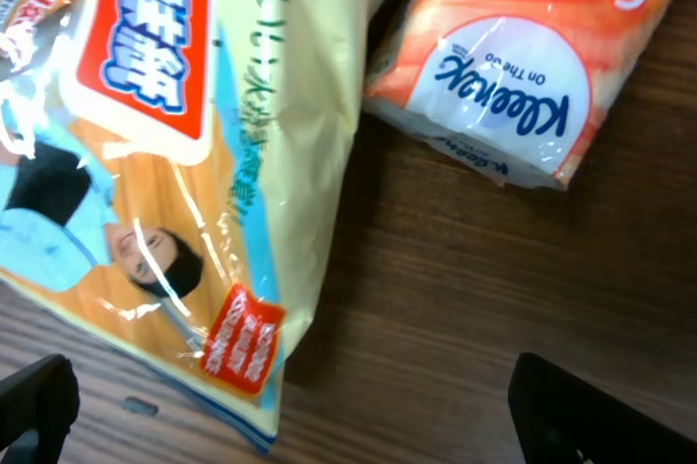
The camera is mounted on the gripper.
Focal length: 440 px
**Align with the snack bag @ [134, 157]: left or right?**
The answer is left.

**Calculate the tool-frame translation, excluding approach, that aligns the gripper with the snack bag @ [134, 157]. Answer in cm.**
It's 4.1 centimetres to the left and 3.8 centimetres up in the gripper's frame.

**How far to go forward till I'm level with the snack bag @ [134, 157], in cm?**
Looks like 3.9 centimetres.

